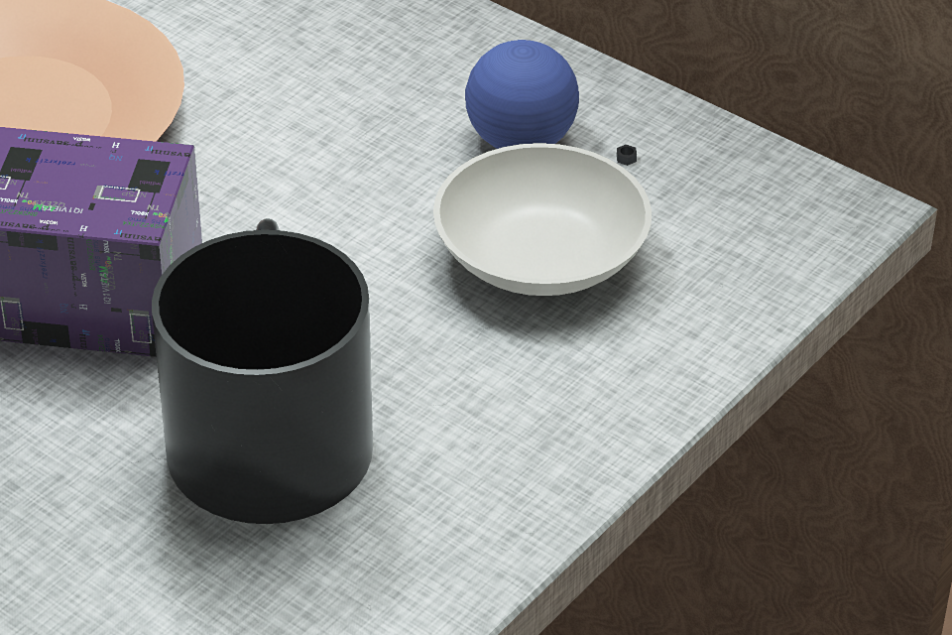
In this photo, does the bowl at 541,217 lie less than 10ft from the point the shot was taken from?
Yes.

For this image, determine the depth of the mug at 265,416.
3.6ft.

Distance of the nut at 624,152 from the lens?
4.3ft.

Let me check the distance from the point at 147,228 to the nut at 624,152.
0.9ft.

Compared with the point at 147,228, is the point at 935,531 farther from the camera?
Yes.

